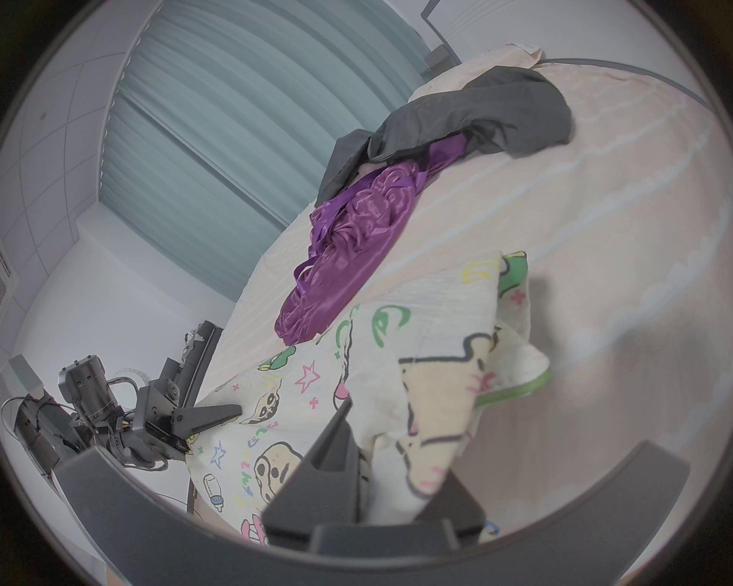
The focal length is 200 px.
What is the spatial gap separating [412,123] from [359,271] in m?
0.237

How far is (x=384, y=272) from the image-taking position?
0.798ft

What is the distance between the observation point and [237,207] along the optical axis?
150.7 cm

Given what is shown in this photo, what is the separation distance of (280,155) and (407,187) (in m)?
1.457

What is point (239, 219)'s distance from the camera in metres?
1.596

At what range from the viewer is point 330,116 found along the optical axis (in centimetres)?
103.9

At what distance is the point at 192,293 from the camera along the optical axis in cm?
204.8

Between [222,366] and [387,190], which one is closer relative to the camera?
[387,190]

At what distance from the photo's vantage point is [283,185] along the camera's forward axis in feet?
4.591

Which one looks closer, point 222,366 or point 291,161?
point 222,366

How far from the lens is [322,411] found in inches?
3.84

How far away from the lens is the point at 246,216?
5.184ft

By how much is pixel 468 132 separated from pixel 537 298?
0.291 meters

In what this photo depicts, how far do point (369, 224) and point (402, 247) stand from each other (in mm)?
87

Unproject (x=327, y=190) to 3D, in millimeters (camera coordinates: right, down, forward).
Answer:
(-80, -213, 377)

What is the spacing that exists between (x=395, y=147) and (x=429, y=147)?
0.058 meters

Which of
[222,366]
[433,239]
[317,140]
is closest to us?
[433,239]

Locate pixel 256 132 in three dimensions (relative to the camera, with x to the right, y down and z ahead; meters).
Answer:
(-0.797, -1.174, 1.078)

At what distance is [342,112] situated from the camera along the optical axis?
1023mm

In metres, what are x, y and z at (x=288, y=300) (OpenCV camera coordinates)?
(-0.140, 0.011, 0.343)

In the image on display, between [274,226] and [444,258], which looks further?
[274,226]

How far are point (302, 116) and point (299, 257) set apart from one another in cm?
120.3

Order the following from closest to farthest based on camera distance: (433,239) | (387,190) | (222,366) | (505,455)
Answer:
1. (505,455)
2. (433,239)
3. (387,190)
4. (222,366)
